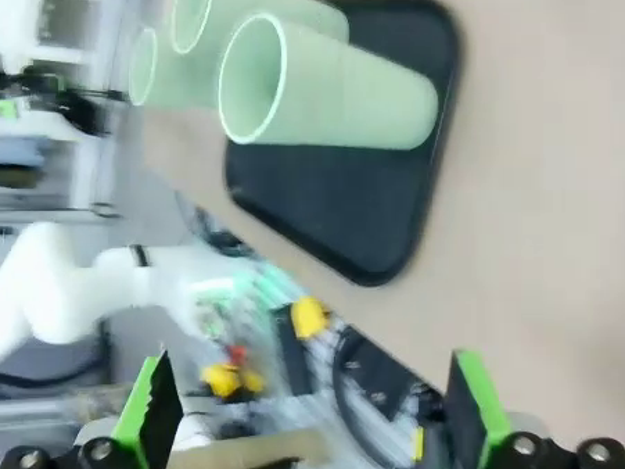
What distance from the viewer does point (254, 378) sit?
2.974 ft

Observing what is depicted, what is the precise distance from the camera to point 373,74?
33.8 cm

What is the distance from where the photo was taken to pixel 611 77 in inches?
10.84

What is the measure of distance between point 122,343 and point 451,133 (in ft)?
14.67

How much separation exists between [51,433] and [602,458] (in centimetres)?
408.7

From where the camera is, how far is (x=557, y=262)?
12.34 inches

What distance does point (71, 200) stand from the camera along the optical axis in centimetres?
387.3

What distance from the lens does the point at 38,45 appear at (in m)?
3.31

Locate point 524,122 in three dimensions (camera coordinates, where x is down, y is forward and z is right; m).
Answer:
(-0.079, 0.332, 0.151)

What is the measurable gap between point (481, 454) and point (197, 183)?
69.9 cm

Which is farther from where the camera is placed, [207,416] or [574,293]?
[207,416]

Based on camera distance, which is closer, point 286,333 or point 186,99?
point 186,99

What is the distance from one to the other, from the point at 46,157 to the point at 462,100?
13.173ft

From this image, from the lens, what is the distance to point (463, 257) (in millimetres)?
377

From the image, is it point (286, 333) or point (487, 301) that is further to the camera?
point (286, 333)

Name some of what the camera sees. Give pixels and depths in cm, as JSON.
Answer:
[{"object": "cups", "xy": [327, 88], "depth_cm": 30.9}]

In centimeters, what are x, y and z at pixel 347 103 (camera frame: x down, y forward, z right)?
(-8.6, 32.4, 2.3)

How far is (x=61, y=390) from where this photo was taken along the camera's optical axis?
4.53 meters
